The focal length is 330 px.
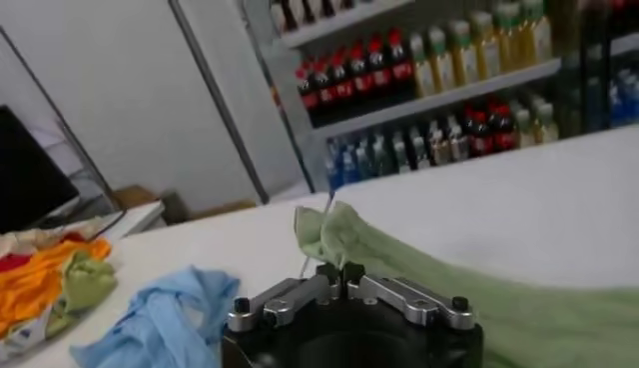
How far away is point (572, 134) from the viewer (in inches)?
42.64

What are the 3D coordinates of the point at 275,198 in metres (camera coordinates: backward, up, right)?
(-2.232, -0.062, -0.301)

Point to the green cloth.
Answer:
(439,275)

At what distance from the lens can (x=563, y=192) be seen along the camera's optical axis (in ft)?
1.316

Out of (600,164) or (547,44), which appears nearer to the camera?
(600,164)

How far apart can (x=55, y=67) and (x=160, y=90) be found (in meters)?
0.707

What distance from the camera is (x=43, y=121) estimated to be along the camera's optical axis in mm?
2258

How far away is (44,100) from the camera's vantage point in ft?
7.140

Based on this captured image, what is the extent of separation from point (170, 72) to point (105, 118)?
627 millimetres

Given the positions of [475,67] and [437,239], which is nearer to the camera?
[437,239]

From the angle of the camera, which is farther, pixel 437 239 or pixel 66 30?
pixel 66 30

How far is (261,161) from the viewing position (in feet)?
6.982

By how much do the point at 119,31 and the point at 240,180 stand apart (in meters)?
1.098

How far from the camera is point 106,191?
2.456 metres

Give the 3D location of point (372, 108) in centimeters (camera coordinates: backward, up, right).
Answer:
(-122.2, 29.9, 19.8)

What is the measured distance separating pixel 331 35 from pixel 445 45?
50.2 centimetres

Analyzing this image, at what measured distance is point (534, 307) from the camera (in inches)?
11.08

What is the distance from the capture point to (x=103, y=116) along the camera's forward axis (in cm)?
215.8
